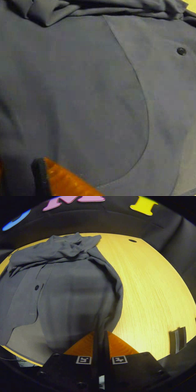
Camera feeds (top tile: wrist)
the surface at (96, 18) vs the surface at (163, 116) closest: the surface at (163, 116)
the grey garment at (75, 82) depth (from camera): 203 millimeters
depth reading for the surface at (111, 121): 185 millimeters
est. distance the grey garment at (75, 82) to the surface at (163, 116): 104 millimeters
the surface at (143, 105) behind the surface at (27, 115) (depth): 43 millimeters
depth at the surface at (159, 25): 321 millimeters
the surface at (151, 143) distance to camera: 182 millimeters
